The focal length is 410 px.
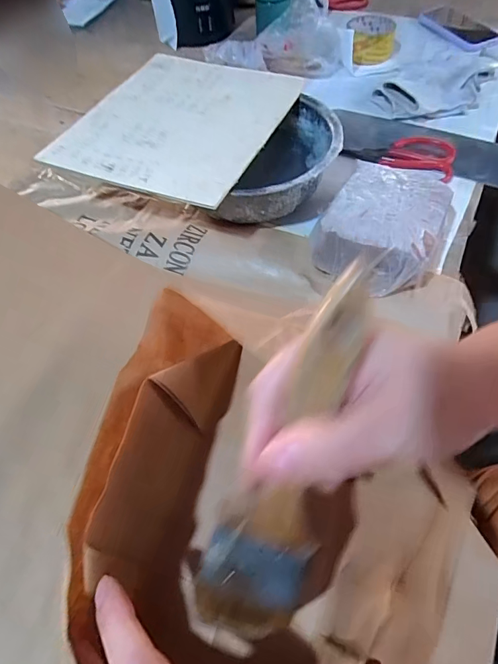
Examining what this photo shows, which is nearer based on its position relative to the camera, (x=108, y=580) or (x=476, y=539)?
(x=108, y=580)

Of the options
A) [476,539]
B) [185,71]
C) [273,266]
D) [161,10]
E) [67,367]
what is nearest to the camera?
[476,539]

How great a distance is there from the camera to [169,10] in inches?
30.66

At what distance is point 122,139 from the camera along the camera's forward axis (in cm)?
49.1

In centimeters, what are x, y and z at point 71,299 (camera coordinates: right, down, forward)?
(-15.9, -2.9, 36.9)

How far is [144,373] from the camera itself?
25.1cm

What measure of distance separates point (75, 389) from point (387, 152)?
51.5 centimetres

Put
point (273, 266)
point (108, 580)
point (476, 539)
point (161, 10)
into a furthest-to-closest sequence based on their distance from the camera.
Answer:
point (161, 10) > point (273, 266) > point (476, 539) > point (108, 580)

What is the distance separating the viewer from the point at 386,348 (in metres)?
0.167

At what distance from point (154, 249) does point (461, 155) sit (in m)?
0.439

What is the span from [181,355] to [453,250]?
0.365 meters

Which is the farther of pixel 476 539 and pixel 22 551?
pixel 22 551

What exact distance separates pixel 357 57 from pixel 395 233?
52.9cm

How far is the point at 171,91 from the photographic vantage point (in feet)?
1.838

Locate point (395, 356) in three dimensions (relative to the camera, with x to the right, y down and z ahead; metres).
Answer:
(0.059, 0.010, 0.166)

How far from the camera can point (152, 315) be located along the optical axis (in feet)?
0.859

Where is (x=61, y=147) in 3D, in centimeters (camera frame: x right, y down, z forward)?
(-22.2, -21.8, 48.3)

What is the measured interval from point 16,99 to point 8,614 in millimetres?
801

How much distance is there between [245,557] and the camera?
17.8 centimetres

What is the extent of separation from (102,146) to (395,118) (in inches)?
17.40

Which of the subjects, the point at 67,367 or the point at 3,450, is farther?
the point at 67,367

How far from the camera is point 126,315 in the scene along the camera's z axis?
36.5 centimetres

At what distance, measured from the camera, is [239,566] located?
0.179 meters
